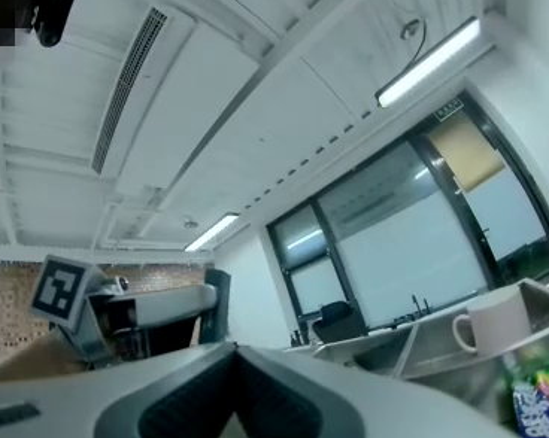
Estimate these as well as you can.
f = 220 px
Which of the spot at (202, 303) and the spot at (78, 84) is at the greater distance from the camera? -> The spot at (78, 84).
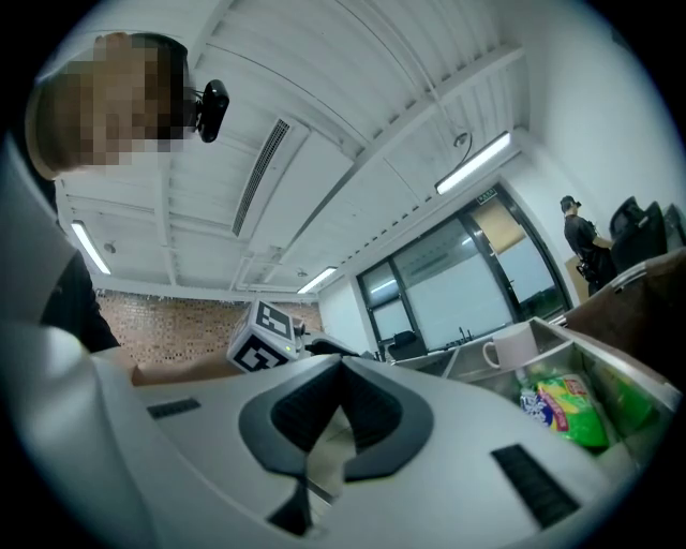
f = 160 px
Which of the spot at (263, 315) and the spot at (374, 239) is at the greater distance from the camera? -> The spot at (374, 239).
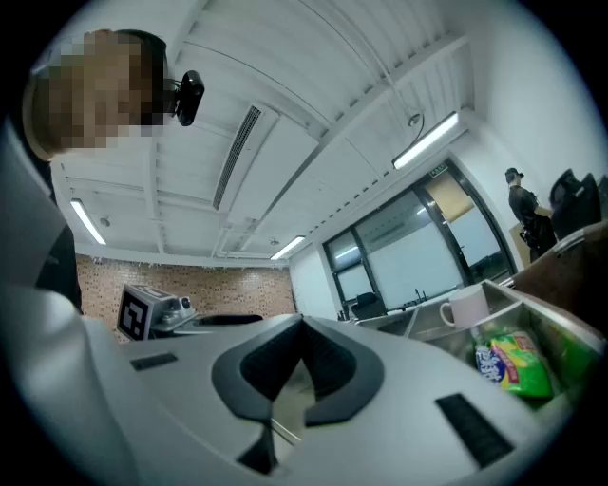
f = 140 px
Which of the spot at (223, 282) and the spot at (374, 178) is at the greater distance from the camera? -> The spot at (223, 282).
